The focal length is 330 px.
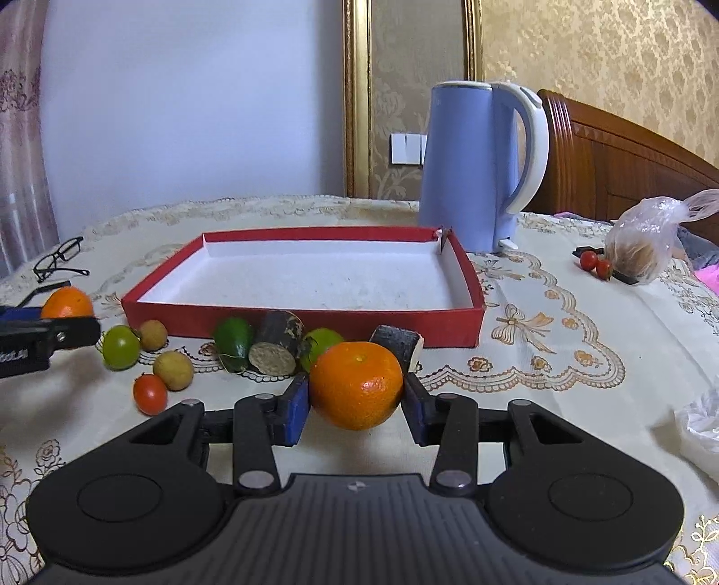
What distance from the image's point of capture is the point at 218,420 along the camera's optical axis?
0.089 m

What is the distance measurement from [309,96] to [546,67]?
31.98 inches

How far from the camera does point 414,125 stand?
2.826 ft

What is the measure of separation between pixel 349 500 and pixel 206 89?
115.4 cm

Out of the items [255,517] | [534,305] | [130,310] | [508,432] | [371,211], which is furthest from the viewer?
[371,211]

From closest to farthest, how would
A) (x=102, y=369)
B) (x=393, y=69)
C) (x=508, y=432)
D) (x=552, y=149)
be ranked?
(x=508, y=432), (x=102, y=369), (x=393, y=69), (x=552, y=149)

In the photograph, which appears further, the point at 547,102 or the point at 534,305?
the point at 547,102

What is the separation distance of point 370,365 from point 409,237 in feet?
0.967

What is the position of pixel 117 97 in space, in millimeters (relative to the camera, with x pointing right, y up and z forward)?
(-827, 705, 795)

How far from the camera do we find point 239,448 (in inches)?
2.64

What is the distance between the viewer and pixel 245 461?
0.063 metres

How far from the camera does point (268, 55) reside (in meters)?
0.808

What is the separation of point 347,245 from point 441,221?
134 mm

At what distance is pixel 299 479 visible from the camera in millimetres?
56

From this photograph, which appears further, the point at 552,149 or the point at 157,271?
the point at 552,149

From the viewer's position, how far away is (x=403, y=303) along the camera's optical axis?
1.014ft

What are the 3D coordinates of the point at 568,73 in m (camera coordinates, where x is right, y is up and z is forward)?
(0.753, 0.798, 0.802)

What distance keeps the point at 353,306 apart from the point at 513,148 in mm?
294

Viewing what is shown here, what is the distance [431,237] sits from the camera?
0.397 metres

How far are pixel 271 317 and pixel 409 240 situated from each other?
0.227 m

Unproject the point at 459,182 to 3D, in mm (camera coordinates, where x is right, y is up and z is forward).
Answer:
(134, 149, 397)

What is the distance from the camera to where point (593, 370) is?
0.214 m

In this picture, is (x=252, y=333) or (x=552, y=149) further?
(x=552, y=149)
